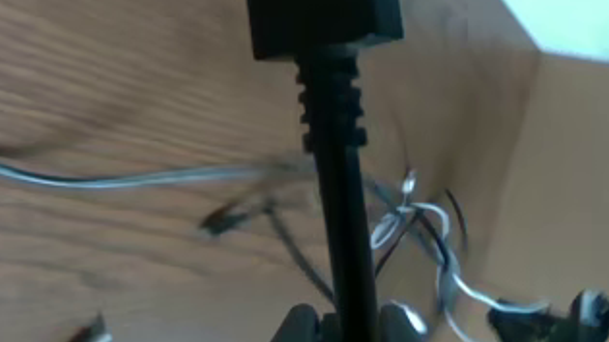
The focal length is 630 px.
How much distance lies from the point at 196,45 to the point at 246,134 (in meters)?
0.084

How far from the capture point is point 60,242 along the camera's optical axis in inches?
13.31

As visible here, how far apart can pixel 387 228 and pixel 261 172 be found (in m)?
0.262

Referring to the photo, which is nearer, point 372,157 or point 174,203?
point 174,203

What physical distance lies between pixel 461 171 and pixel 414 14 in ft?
1.026

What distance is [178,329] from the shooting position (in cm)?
44.0

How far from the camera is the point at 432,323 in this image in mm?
927

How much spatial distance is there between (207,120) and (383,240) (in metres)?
0.339

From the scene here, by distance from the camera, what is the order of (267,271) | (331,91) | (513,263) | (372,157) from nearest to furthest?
(331,91)
(267,271)
(372,157)
(513,263)

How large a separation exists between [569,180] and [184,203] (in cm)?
79.6

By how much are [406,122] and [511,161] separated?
0.479 m

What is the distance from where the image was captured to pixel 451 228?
88.2 cm

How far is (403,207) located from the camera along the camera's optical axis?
715 millimetres

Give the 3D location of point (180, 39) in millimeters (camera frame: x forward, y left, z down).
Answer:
(365, 71, -77)

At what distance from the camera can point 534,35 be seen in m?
0.971

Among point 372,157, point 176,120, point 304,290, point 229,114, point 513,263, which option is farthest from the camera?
point 513,263

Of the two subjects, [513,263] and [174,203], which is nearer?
[174,203]

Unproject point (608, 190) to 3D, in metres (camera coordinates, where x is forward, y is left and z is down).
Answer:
(0.983, -0.489, 0.031)

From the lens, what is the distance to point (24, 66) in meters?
0.291

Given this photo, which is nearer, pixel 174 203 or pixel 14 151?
pixel 14 151

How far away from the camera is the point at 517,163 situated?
106.2cm

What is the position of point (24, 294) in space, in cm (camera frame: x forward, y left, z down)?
(32.9, 13.9, 6.1)

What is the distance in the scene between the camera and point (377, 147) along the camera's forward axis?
62.1cm
